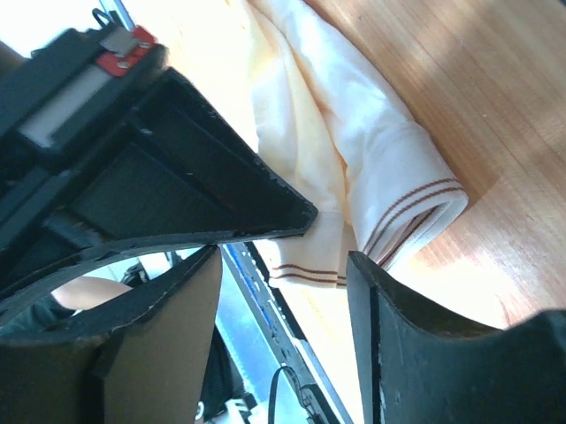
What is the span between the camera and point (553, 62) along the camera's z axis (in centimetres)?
9.9

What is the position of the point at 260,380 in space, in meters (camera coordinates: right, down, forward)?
(-0.040, 0.306, 0.691)

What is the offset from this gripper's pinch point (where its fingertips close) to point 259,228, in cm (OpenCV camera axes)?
(-0.9, -1.1, 0.1)

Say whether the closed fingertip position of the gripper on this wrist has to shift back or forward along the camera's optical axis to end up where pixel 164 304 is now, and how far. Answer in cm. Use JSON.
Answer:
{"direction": "back", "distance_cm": 5.8}

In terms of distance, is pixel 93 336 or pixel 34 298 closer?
pixel 93 336

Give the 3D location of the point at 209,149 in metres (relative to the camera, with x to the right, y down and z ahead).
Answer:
(-0.028, -0.024, 0.148)

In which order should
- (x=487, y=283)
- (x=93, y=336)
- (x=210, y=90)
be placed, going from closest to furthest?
1. (x=93, y=336)
2. (x=487, y=283)
3. (x=210, y=90)

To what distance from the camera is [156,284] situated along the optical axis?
10.7 cm

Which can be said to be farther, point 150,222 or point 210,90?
point 210,90

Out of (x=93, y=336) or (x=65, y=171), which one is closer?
(x=93, y=336)

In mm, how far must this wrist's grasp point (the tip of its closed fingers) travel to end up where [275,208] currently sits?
20

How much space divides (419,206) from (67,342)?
11.5cm

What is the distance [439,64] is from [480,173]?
0.136 feet

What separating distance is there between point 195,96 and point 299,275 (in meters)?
0.081

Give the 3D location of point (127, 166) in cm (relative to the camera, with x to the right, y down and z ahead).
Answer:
(-5.4, -1.6, 13.4)

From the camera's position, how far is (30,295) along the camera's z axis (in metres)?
0.117

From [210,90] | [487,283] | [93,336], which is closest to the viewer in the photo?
[93,336]

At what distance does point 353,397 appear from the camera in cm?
32.7

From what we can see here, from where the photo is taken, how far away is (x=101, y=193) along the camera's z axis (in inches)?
5.06

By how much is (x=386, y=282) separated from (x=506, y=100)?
6.9cm

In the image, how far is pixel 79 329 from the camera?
75mm

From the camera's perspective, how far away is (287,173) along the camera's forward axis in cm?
18.2

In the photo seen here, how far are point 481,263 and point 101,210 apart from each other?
142 millimetres

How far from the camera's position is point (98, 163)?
12.4 cm

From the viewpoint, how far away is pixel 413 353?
0.195ft

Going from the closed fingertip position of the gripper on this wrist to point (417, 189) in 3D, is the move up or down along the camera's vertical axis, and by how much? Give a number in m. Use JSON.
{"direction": "up", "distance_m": 0.025}
